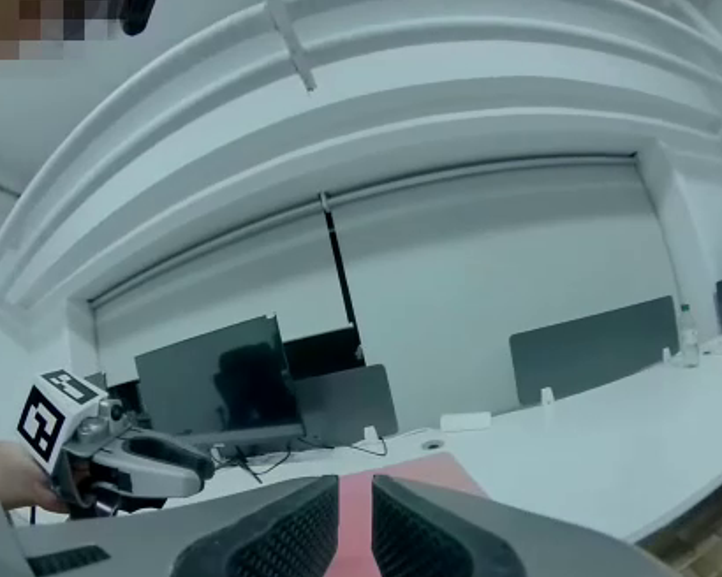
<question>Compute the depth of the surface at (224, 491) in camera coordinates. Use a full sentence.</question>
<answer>From the viewpoint of this photo, the surface at (224, 491) is 55.0 centimetres away.</answer>
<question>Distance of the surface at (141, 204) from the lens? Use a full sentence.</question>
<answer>Along the camera's viewing axis, the surface at (141, 204) is 112.0 centimetres out.</answer>
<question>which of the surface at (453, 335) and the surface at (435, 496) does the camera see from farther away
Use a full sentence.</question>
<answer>Of the two, the surface at (453, 335) and the surface at (435, 496), the farther is the surface at (453, 335).</answer>
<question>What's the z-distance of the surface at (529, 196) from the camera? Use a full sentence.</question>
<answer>The photo places the surface at (529, 196) at a depth of 113.3 centimetres.</answer>
